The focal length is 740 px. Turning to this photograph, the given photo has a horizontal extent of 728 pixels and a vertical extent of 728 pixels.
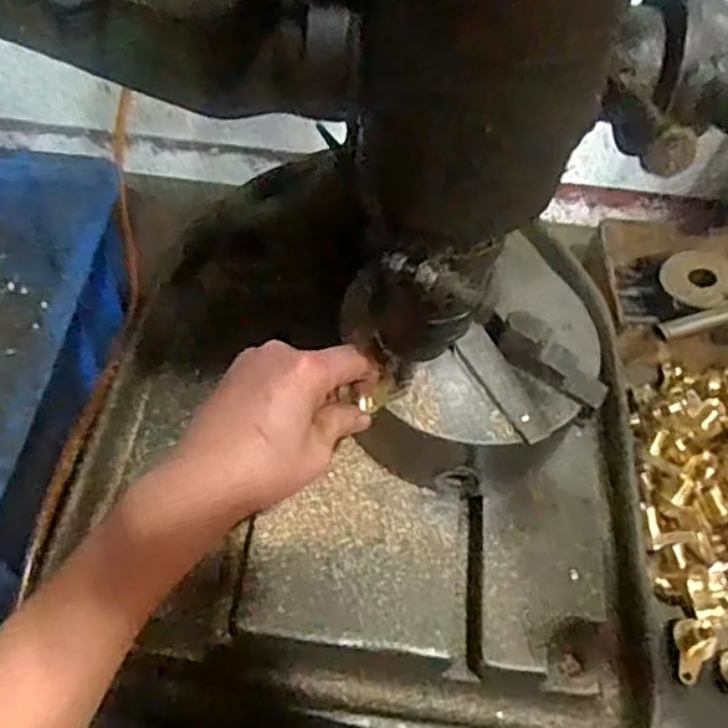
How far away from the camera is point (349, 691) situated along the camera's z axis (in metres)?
0.45

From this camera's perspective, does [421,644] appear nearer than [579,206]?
Yes

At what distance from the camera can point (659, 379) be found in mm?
641

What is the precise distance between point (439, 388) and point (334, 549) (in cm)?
11.6

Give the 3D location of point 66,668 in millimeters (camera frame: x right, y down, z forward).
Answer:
(-118, 120, 294)

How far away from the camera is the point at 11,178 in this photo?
0.52 m

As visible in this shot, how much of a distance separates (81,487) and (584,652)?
1.086 ft

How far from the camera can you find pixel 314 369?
363 mm

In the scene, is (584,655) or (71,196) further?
(71,196)

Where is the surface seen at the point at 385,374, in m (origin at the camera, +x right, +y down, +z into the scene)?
(0.013, 0.006, 0.438)

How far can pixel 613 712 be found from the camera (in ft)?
1.49

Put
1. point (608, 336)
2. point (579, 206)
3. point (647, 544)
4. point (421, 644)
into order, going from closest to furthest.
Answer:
point (421, 644) < point (647, 544) < point (608, 336) < point (579, 206)

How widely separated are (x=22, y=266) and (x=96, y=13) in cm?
27.0

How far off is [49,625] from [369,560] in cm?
20.4

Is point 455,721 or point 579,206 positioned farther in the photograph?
point 579,206

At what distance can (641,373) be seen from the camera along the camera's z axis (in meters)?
0.64

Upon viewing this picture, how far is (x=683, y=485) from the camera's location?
52.3 cm

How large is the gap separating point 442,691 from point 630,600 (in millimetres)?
139

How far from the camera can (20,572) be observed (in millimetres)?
433

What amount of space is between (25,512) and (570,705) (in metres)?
0.34

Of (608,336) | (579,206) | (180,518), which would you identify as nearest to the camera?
(180,518)

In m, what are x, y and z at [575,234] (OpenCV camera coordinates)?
(0.204, -0.126, 0.718)

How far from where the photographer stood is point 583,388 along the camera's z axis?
44.7cm
